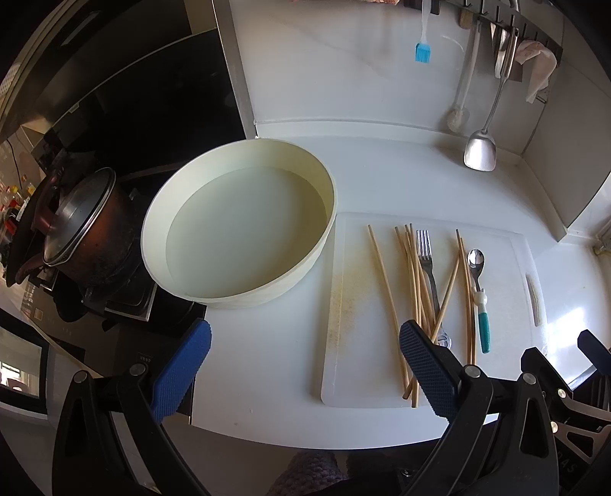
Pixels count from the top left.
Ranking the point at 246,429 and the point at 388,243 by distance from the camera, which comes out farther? the point at 388,243
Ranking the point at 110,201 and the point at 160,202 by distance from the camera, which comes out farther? the point at 160,202
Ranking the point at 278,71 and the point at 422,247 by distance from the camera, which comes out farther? the point at 278,71
